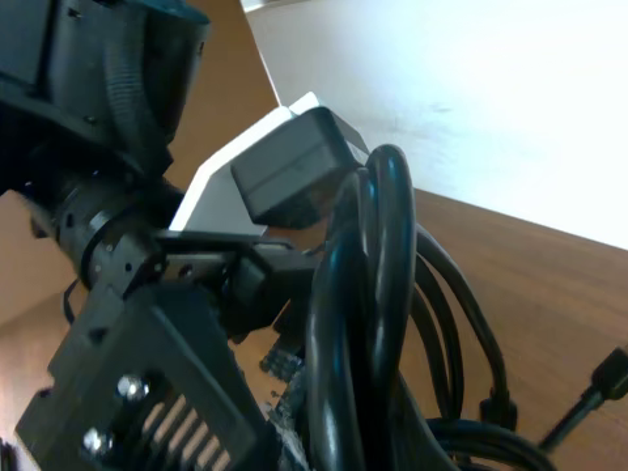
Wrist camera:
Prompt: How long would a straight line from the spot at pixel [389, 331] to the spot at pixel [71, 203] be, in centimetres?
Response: 15.6

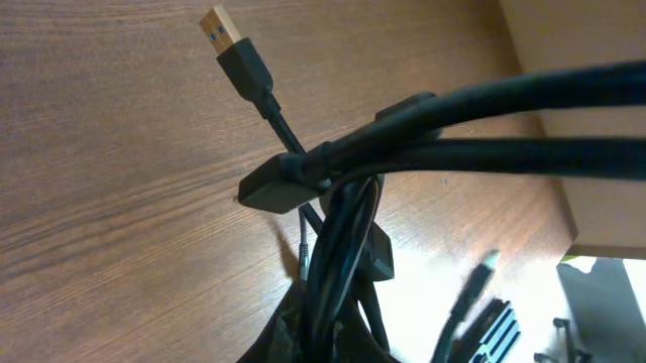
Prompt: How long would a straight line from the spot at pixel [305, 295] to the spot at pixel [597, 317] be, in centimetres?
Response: 289.2

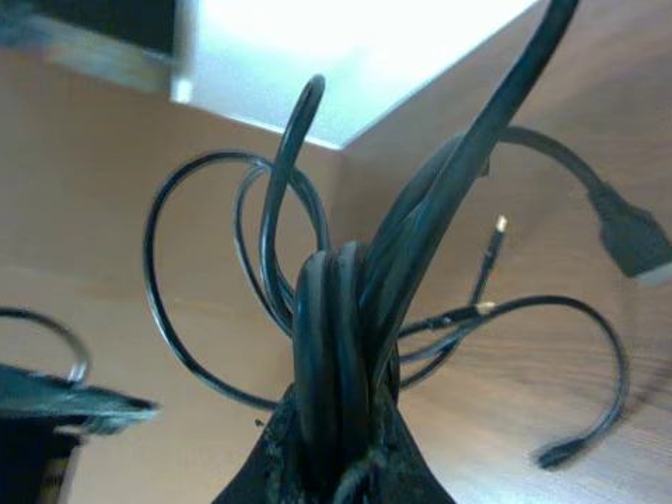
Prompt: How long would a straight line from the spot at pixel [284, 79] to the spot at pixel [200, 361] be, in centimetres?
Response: 58.6

